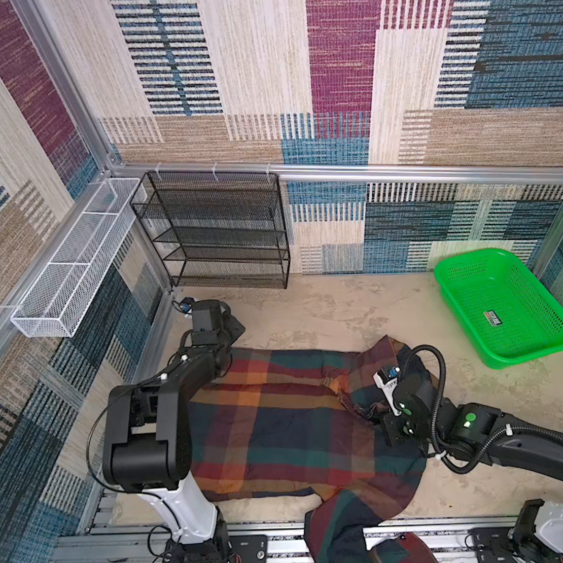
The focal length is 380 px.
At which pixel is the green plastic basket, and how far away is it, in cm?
(507, 318), 111.6 cm
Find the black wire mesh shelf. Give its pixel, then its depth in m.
(239, 238), 1.161 m
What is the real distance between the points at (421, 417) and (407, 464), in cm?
28.3
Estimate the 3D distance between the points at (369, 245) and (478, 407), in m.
0.704
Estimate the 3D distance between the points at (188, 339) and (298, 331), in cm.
38.4
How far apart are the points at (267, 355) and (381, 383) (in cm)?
39.1
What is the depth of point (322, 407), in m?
0.926
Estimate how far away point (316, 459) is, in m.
0.853
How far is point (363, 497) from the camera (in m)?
0.774
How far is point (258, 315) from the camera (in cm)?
115.2
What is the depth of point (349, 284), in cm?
121.5
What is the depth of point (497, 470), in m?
0.855
